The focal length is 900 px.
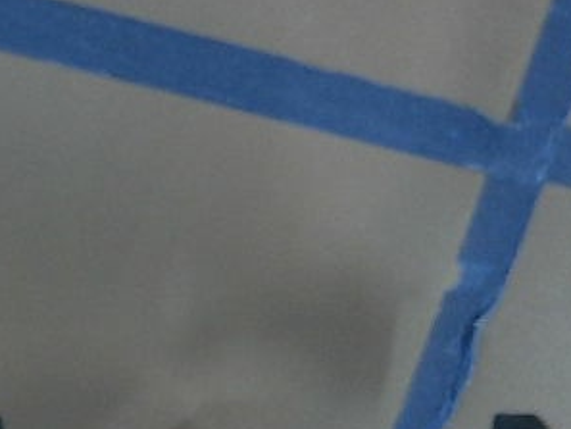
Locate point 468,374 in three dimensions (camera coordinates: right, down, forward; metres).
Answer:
(0.032, 0.028, 0.163)

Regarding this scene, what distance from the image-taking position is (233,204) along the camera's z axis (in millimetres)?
147

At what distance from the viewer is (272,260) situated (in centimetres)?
15.1

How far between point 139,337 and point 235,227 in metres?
0.025

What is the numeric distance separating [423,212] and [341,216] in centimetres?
1.4

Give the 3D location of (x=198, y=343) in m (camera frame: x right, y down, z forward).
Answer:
(-0.015, 0.022, 0.154)

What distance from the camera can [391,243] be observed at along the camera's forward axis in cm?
15.4

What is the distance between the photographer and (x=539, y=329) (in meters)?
0.162

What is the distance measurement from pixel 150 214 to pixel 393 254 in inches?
1.63

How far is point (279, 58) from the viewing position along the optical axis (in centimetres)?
14.2

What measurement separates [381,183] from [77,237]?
0.051m

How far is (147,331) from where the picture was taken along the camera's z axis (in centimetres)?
15.2

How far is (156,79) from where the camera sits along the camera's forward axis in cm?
14.0

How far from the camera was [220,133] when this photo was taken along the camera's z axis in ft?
0.472

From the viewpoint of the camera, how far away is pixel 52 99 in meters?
0.138

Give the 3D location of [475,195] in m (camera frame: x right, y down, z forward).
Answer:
(0.031, -0.003, 0.153)

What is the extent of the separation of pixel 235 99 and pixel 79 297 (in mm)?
42

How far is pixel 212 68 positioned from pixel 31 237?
0.040 metres
